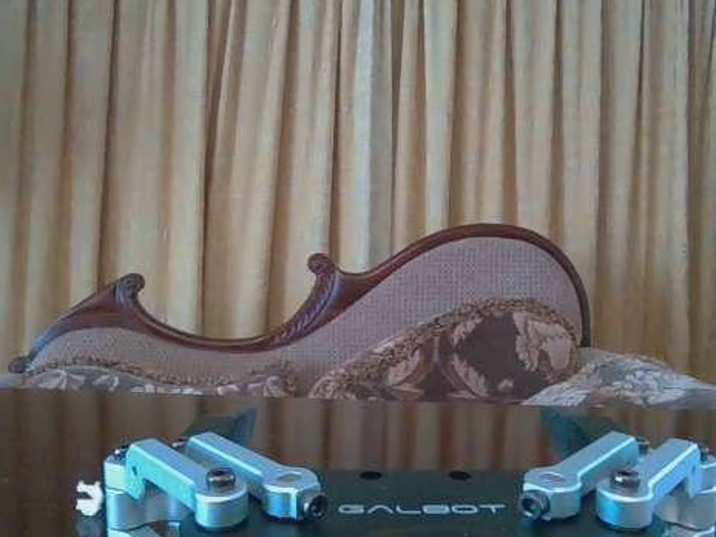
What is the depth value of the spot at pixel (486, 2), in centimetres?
235.9 centimetres

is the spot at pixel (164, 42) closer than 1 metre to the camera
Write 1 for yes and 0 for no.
0

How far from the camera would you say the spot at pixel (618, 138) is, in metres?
2.353 metres

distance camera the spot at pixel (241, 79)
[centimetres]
234.6 centimetres

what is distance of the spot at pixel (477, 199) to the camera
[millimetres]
2367 millimetres

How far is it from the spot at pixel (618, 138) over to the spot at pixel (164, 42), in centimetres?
180.0 centimetres

